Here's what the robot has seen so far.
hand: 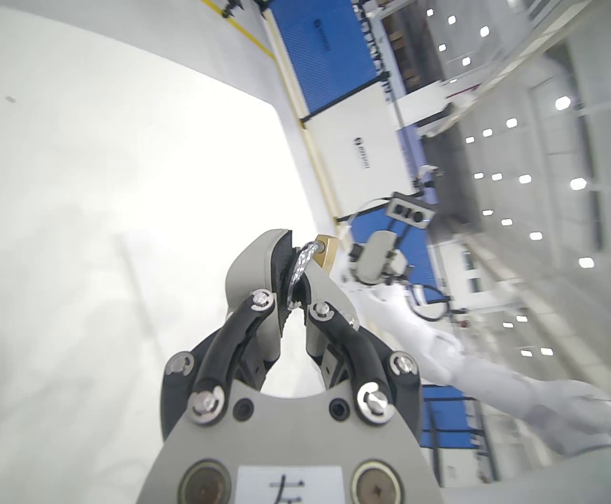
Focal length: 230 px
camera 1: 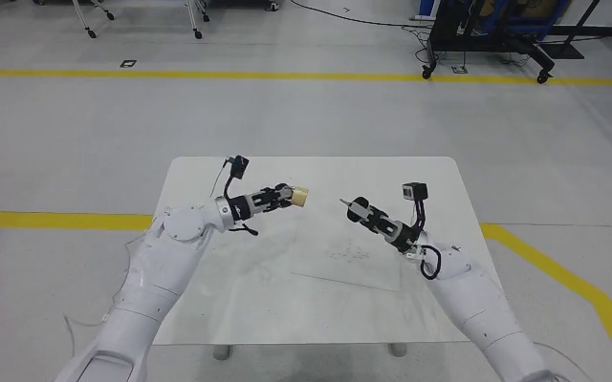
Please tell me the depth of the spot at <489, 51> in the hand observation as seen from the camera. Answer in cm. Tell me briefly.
Somewhere near 392 cm.

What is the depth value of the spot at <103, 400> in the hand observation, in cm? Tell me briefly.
Looks like 18 cm.

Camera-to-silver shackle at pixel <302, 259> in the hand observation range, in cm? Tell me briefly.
About 12 cm from the camera.

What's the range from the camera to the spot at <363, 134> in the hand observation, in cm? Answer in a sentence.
I'd say 268 cm.

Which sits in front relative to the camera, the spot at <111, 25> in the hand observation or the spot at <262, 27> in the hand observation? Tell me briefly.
Looks like the spot at <111, 25> in the hand observation.

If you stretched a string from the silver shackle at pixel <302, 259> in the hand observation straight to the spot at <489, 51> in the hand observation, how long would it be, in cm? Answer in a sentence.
I get 655 cm.

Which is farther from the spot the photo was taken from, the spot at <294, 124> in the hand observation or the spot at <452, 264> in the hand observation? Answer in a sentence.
It's the spot at <452, 264> in the hand observation.

